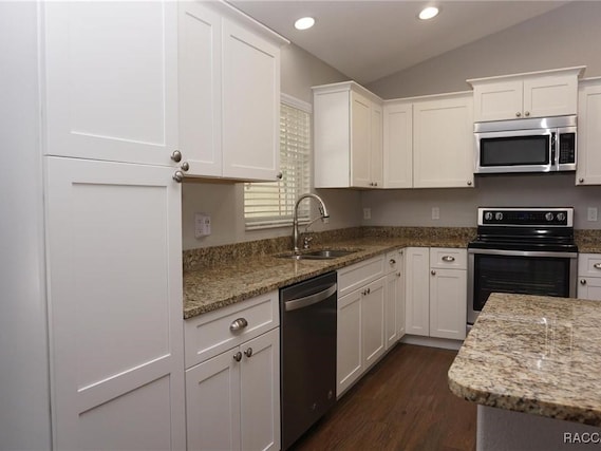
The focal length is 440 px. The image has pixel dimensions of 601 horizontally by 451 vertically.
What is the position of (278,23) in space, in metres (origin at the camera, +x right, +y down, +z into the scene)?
(-0.15, -1.35, 2.94)

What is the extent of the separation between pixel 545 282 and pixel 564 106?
4.48 ft

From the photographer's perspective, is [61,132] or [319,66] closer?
[61,132]

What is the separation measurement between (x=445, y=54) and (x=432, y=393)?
121 inches

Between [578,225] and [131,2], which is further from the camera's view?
[578,225]

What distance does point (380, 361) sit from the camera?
3.47 m

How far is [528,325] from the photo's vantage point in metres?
1.17

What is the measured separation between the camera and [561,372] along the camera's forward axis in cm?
84

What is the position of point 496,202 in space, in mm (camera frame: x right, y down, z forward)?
(1814, -214, 4039)

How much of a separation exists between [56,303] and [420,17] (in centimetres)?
319

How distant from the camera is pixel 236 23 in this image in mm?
2048

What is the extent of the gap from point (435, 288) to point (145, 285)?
2916 millimetres

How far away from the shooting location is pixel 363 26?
10.6 ft

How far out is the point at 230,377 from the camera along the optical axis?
1698mm

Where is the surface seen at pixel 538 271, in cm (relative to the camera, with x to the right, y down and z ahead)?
(182, 36, 335)

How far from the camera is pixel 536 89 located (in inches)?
136

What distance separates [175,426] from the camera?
146 centimetres

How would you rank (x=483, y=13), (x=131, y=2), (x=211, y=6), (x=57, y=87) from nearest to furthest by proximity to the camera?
(x=57, y=87) < (x=131, y=2) < (x=211, y=6) < (x=483, y=13)

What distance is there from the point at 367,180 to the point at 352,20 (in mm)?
1293

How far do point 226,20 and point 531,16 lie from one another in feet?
10.2

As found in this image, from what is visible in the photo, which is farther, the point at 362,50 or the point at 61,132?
the point at 362,50

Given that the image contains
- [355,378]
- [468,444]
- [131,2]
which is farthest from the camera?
[355,378]

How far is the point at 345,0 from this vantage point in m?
2.81
